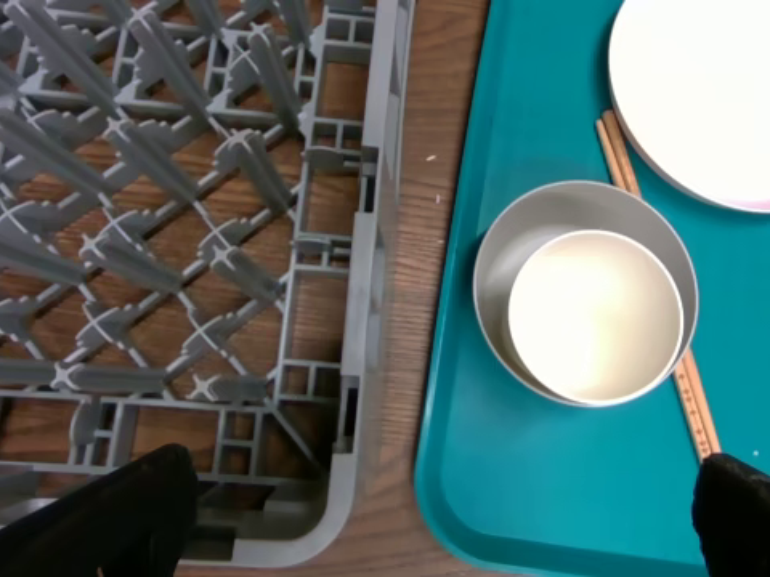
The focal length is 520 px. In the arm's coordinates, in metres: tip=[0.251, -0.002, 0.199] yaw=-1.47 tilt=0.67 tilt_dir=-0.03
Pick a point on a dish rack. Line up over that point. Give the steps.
Dish rack: at (98, 255)
Spot straight below the gripper: (407, 422)
Gap right in the image ≈ -0.128 m
Gap up in the image ≈ 0.067 m
Image right, in the arm's axes = (cos(yaw), sin(yaw)) = (cos(-1.47), sin(-1.47)) = (0.101, -0.995)
Image up, in the arm's axes = (-sin(yaw), cos(yaw)) = (0.995, 0.101)
Move = gap right × image right + gap up × image up = -0.128 × (0.101, -0.995) + 0.067 × (0.995, 0.101) = (0.054, 0.134) m
Goal = tip + move = (0.251, -0.002) + (0.054, 0.134) = (0.305, 0.132) m
Length of the move = √(0.054² + 0.134²) = 0.144 m
Lined up to begin with (within 0.02 m)? 0.144 ≥ 0.02, so no
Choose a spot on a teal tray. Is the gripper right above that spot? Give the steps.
Teal tray: at (554, 483)
Spot straight below the gripper: (407, 422)
Gap right in the image ≈ 0.084 m
Gap up in the image ≈ -0.033 m
Image right, in the arm's axes = (cos(yaw), sin(yaw)) = (cos(-1.47), sin(-1.47)) = (0.101, -0.995)
Image up, in the arm's axes = (-sin(yaw), cos(yaw)) = (0.995, 0.101)
Move = gap right × image right + gap up × image up = 0.084 × (0.101, -0.995) + (-0.033) × (0.995, 0.101) = (-0.024, -0.087) m
Goal = tip + move = (0.251, -0.002) + (-0.024, -0.087) = (0.227, -0.089) m
Length of the move = √((-0.024)² + (-0.087)²) = 0.090 m
Lined up (within 0.02 m)? 0.090 ≥ 0.02, so no
